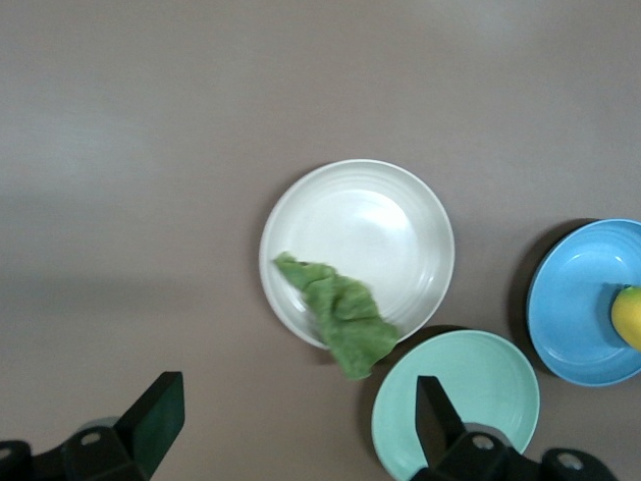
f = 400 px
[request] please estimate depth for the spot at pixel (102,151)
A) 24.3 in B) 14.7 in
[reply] B
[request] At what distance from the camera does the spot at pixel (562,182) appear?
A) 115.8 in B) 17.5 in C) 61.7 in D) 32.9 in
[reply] B
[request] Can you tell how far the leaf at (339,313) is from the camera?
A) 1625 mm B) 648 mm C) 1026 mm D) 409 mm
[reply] D
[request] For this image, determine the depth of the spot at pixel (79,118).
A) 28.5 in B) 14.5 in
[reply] B
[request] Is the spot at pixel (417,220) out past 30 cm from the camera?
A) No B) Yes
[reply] B
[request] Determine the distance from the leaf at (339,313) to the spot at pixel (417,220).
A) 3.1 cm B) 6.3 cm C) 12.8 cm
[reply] C
